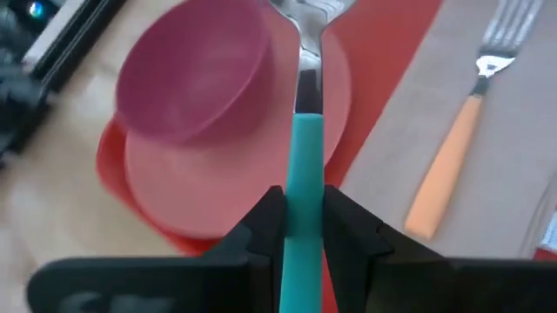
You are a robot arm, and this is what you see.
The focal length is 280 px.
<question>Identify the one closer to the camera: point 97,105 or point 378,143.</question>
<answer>point 378,143</answer>
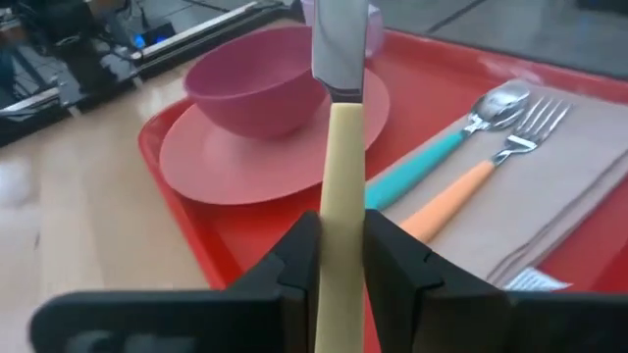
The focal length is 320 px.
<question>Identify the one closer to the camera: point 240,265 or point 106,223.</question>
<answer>point 240,265</answer>
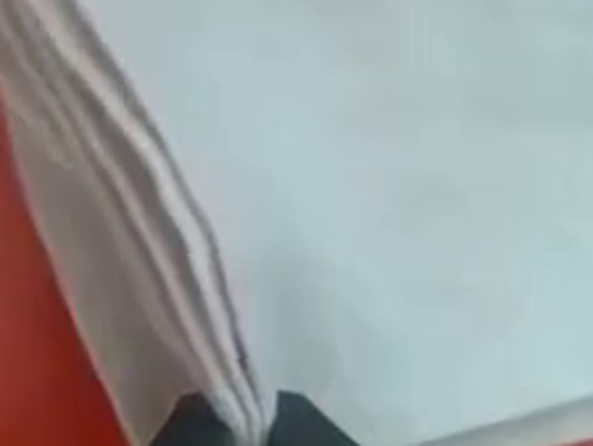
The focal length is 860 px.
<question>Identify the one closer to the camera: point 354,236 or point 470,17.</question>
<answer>point 354,236</answer>
